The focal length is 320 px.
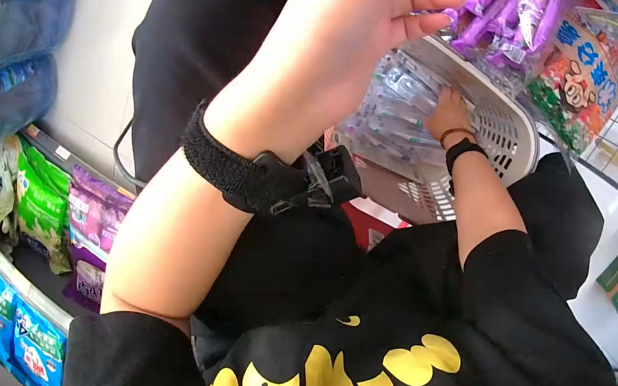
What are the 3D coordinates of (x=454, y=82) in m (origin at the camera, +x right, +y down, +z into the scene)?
(0.296, -0.240, 0.582)

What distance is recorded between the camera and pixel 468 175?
0.357m

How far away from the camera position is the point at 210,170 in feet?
0.484

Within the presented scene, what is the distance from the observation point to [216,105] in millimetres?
142

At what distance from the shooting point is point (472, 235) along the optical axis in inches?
11.81

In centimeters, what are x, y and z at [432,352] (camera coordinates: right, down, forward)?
(9.2, 12.7, 21.2)

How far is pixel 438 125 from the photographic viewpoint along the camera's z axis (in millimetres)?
480

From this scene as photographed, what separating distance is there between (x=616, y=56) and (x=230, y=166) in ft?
1.788

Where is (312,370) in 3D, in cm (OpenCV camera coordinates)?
(-0.4, 11.5, 18.2)

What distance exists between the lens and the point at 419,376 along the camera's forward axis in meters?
0.190

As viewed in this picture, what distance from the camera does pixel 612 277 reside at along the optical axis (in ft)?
2.843

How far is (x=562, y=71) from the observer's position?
315 millimetres

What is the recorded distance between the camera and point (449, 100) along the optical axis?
494mm
